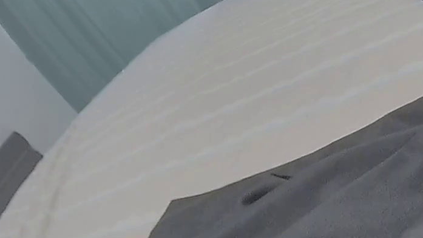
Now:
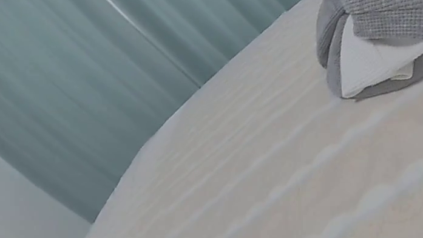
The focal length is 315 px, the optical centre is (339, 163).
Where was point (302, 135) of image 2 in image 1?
[391, 17]
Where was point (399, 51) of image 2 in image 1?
out of view
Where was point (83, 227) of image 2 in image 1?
[66, 113]
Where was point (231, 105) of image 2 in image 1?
[289, 4]
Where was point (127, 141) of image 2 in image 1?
[137, 35]
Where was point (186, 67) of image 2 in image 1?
out of view
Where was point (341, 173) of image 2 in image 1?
out of view
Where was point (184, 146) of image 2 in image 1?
[230, 30]
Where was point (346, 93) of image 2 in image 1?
out of view
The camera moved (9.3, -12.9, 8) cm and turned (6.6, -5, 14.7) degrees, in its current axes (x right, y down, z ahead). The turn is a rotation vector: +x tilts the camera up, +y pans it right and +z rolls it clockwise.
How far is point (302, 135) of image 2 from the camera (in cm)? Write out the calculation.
In image 1: (391, 17)
Lens distortion: too large to triangulate
Depth by eye ≈ 31.2 cm
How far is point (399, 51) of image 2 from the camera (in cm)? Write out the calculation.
In image 1: out of view, so can't triangulate
Depth by eye ≈ 22.7 cm
